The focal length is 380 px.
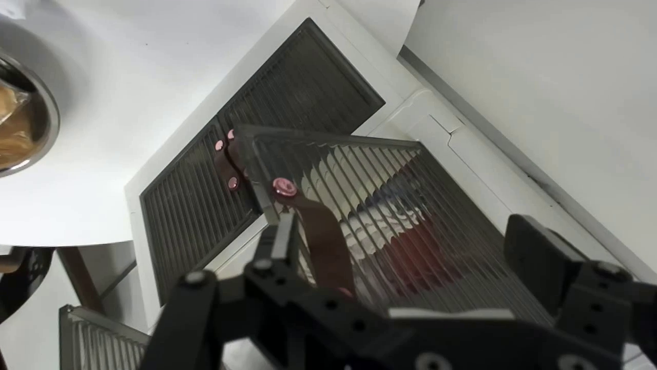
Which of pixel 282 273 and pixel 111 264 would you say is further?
pixel 111 264

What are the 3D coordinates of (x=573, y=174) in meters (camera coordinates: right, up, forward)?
(0.365, 0.016, 0.566)

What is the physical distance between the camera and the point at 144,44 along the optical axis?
1.794 ft

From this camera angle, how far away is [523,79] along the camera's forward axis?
64.9 centimetres

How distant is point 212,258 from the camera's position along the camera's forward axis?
0.465m

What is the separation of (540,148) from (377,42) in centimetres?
33.8

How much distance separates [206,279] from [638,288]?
12.8cm

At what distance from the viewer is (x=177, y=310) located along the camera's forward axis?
0.095 m

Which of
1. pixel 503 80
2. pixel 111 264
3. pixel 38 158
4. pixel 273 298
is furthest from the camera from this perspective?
pixel 111 264

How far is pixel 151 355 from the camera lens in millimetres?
82

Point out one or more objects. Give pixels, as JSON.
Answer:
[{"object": "brown strap handle", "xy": [326, 241]}]

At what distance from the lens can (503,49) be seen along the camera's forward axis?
685 millimetres

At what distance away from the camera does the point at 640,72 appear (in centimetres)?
54.7

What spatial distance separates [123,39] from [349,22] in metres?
0.319

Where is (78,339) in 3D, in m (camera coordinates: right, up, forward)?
(-0.212, -0.130, 0.317)

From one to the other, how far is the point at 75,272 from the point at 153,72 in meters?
0.796

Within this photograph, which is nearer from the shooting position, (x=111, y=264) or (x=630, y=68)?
(x=630, y=68)

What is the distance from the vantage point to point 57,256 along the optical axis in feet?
3.669
